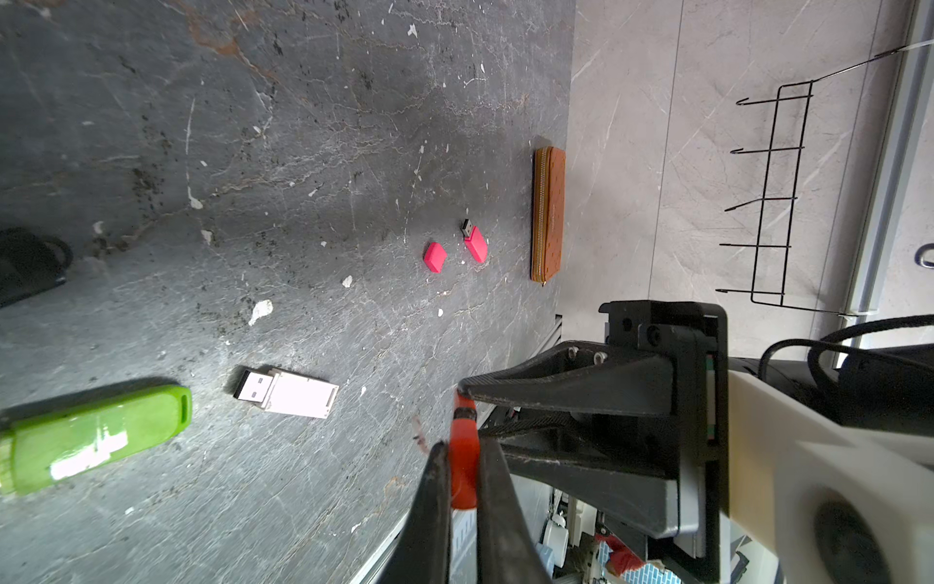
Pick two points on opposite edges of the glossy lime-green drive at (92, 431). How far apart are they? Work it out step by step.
Physical size: about 1.9 cm
Opposite edges: (86, 404), (100, 465)
Size in pixels = sqrt((100 - 86)^2 + (465 - 404)^2) = 63 px
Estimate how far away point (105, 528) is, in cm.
11.4
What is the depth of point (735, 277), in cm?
61.9
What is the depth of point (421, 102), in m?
0.243
